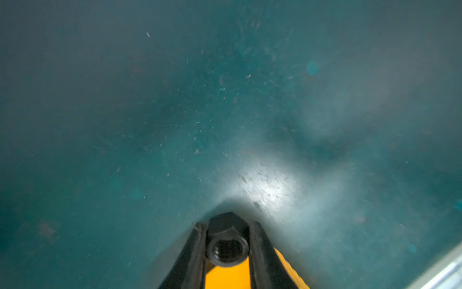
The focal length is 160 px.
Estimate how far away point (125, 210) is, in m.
0.185
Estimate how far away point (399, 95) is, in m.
0.188
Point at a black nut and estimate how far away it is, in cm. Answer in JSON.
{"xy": [228, 229], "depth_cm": 8.6}
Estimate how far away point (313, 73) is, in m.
0.176
